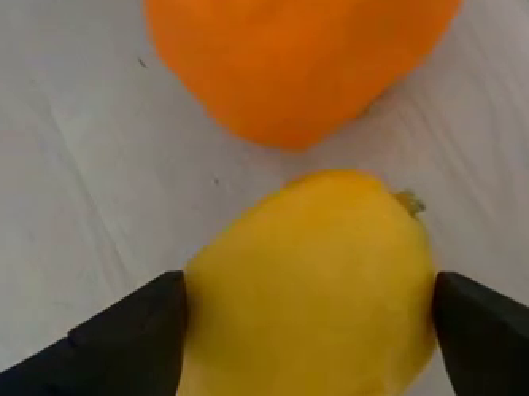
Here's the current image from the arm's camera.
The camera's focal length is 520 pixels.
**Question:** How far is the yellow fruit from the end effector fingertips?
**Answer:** 1.3 cm

